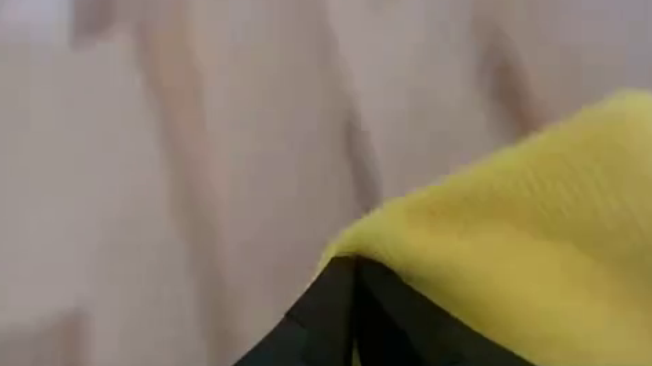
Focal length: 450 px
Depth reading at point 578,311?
approx. 8.7 centimetres
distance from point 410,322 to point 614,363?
approx. 4.5 centimetres
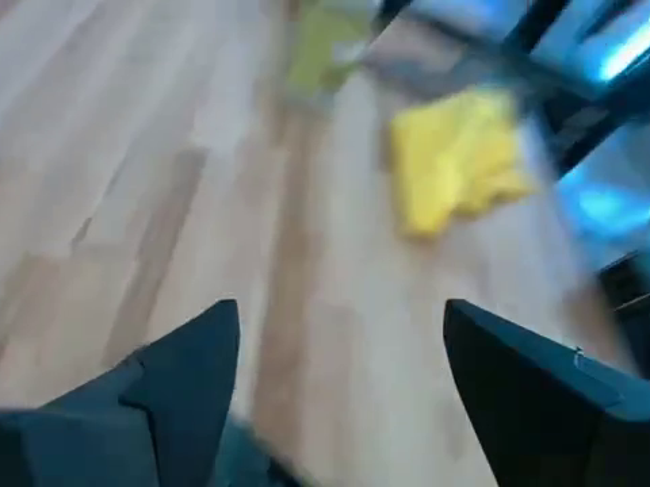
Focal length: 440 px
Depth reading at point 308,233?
approx. 35.9 centimetres
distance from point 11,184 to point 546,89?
approx. 72.6 centimetres
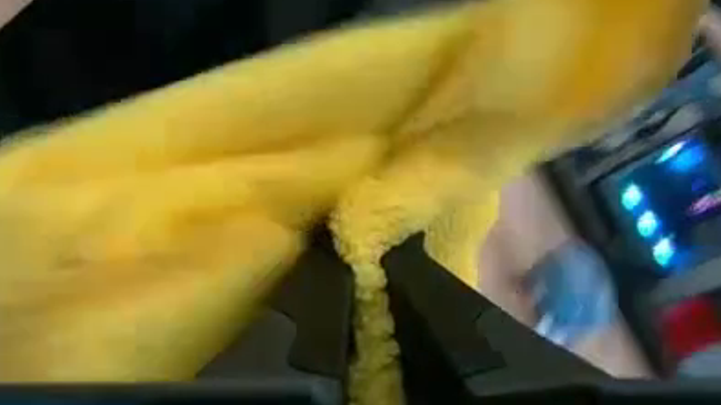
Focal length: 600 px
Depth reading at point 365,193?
approx. 9.5 centimetres
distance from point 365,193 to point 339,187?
approx. 0.5 centimetres
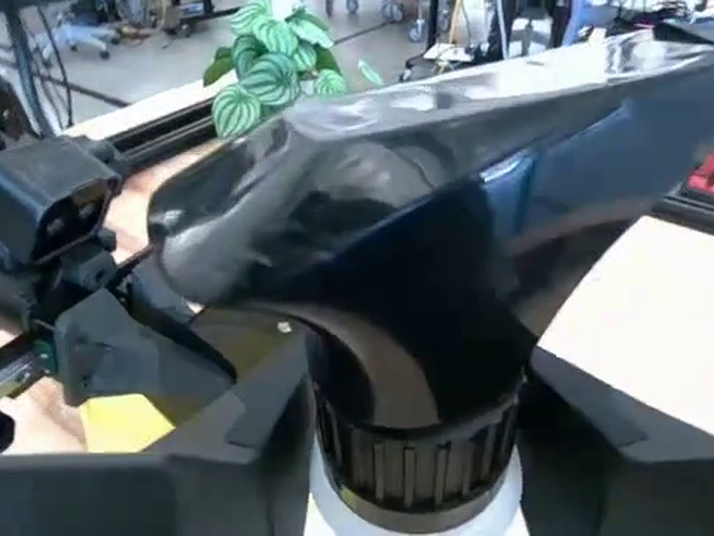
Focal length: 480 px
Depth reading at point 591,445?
approx. 6.5 centimetres
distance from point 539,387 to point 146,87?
approx. 293.3 centimetres
